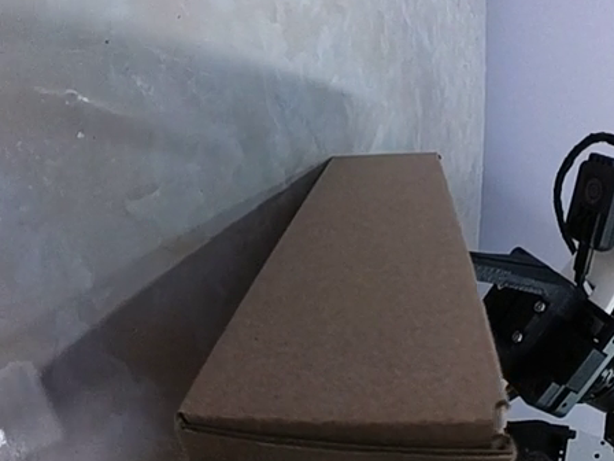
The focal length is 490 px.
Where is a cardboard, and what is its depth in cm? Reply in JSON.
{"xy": [341, 417], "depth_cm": 6.6}
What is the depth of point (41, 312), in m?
0.096
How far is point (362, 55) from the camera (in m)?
0.252
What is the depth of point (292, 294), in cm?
10.2
